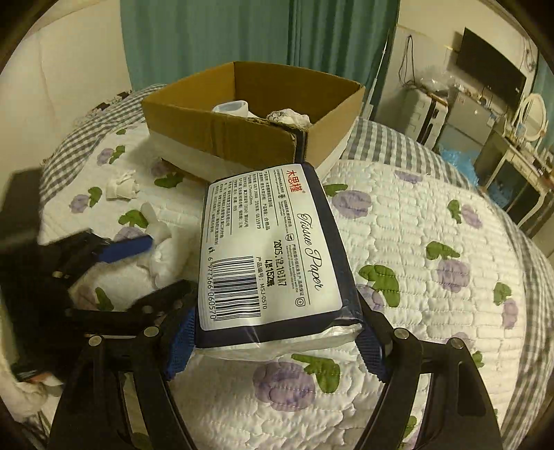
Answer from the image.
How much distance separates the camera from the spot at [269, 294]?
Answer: 8.4 centimeters
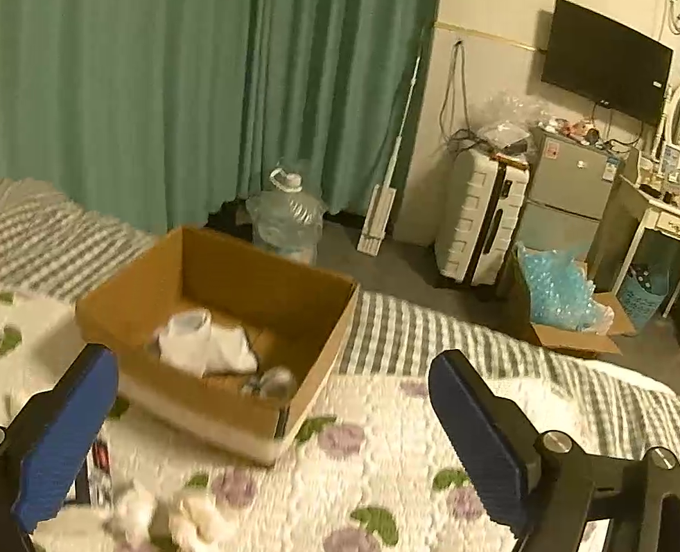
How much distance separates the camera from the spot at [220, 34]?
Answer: 158.5 centimeters
